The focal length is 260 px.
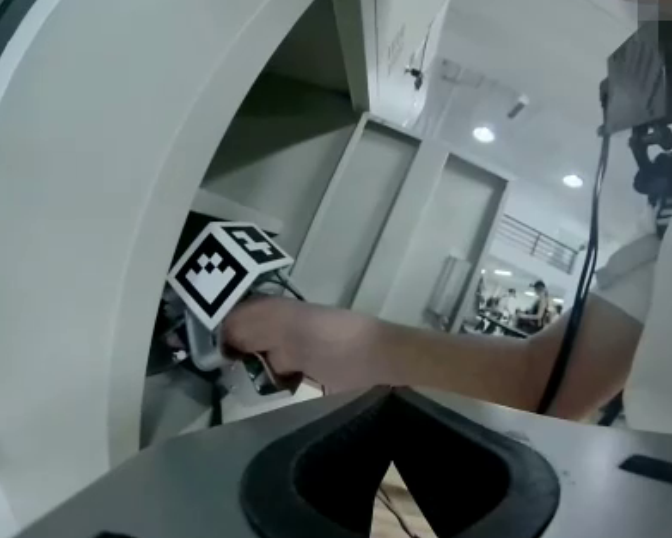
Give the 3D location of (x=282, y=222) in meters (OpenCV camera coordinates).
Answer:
(-0.083, -0.071, 0.400)

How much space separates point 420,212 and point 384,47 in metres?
0.235

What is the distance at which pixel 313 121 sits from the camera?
0.391m

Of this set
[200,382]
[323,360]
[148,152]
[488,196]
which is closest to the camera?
[148,152]

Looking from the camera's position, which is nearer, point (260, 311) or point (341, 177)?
point (260, 311)

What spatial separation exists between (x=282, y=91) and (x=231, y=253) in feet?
1.146

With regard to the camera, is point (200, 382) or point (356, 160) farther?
point (356, 160)

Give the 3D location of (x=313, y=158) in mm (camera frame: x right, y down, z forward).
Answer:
(-38, -172, 392)

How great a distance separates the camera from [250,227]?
0.261 m

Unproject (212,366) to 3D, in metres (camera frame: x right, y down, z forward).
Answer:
(-0.108, 0.084, 0.214)

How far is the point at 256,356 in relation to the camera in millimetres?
233

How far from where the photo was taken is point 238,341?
0.724 feet

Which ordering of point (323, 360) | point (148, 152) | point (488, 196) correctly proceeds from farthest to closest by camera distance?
point (488, 196), point (323, 360), point (148, 152)

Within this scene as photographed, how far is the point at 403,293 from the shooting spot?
0.371 meters

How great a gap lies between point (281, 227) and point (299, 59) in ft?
0.840

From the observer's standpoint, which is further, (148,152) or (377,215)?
(377,215)

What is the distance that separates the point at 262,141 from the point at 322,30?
0.211 m

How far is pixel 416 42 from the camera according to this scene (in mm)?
382

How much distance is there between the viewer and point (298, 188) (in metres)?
0.397

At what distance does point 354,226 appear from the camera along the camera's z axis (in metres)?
0.375

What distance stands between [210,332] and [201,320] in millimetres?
13

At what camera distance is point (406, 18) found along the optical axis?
0.278 m

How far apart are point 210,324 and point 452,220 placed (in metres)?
0.334
